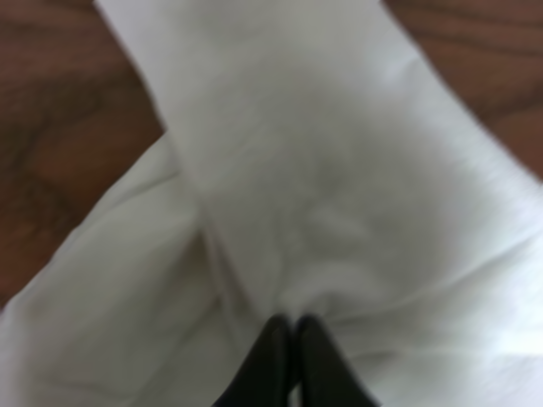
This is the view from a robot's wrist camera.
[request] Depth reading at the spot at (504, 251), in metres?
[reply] 0.105 m.
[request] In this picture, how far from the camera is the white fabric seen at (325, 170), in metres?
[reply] 0.107 m.
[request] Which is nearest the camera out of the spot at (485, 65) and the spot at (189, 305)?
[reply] The spot at (189, 305).
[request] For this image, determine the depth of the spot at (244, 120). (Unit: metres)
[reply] 0.108 m.
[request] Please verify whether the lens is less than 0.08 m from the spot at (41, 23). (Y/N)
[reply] N.
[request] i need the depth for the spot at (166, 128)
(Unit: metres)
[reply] 0.106 m.
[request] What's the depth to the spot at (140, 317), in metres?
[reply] 0.098 m.
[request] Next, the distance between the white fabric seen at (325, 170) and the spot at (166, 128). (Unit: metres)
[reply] 0.047 m.
